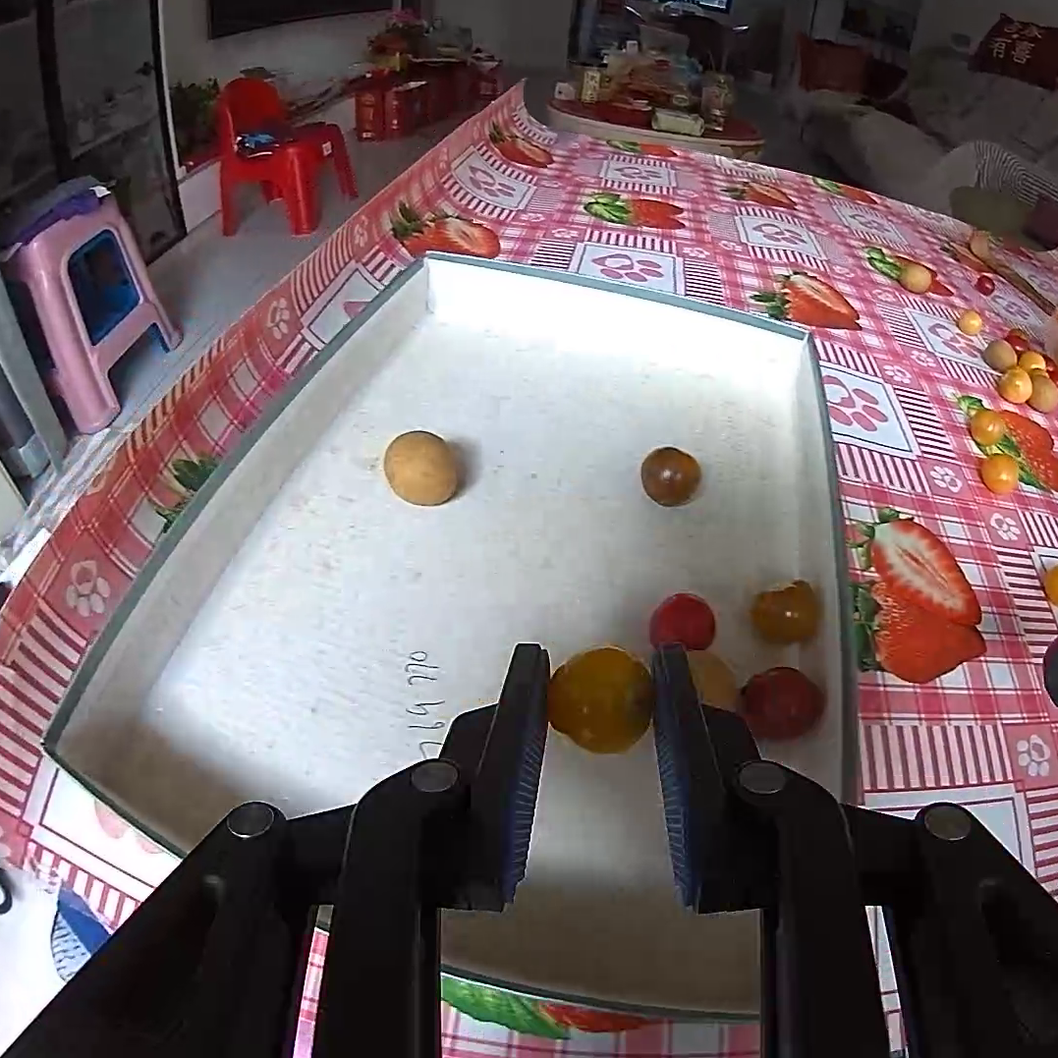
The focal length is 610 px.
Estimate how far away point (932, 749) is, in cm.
17.5
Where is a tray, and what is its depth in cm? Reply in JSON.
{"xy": [302, 639], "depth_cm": 17.4}
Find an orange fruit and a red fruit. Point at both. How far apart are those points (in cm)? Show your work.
Orange fruit: pixel (1000, 474), depth ≈ 26.4 cm
Red fruit: pixel (684, 621), depth ≈ 17.9 cm
Gap in the image plane ≈ 18.8 cm
Depth gap = 26.4 - 17.9 = 8.5 cm
Distance = √(gap in the image plane² + depth gap²) = √(18.8² + 8.5²) = 20.6 cm
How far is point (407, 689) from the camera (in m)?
0.17
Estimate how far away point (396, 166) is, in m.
2.17
